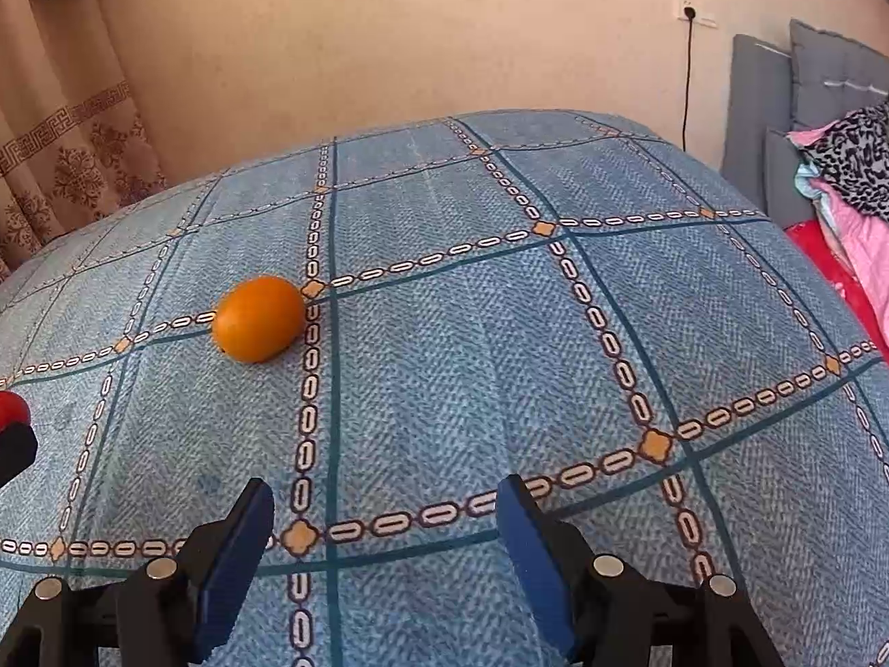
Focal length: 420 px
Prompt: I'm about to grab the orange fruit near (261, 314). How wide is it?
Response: 4.2 cm.

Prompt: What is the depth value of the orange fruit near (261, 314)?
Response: 17.2 cm.

